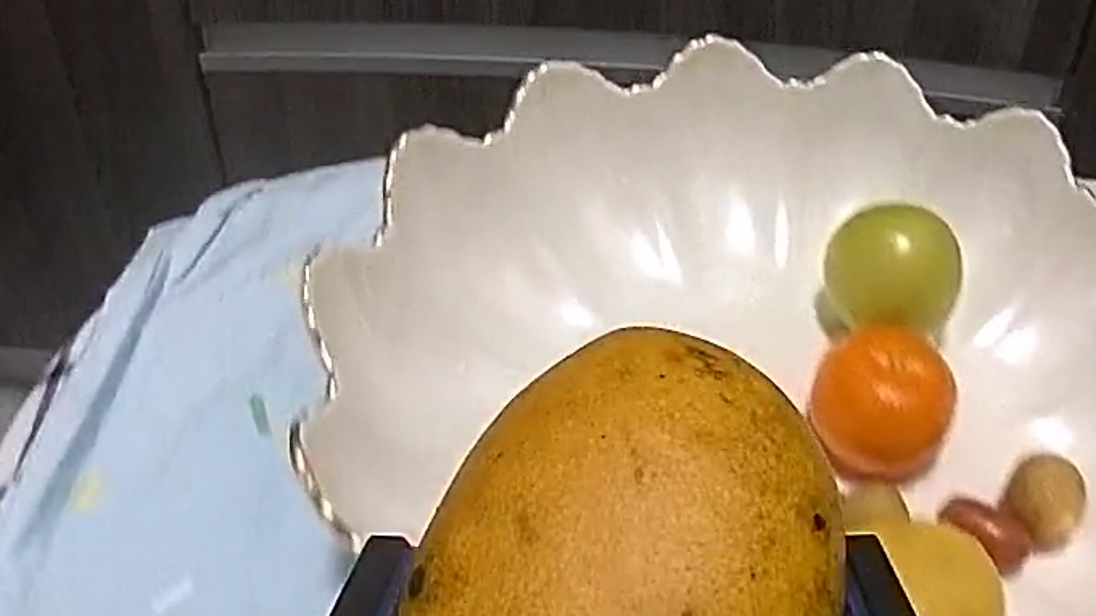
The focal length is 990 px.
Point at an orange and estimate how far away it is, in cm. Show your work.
Position in the image: (885, 385)
Endpoints: (812, 393), (954, 411)
Size in the image = √((954 − 812)² + (411 − 393)²) = 143 px
Actual size ≈ 4.3 cm
Distance = focal length × actual size / size in the image = 990 × 4.3 / 143 = 29.8 cm
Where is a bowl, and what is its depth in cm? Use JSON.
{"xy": [689, 197], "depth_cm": 35.7}
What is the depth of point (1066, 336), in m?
0.324
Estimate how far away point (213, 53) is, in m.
0.618
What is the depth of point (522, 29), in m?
0.603
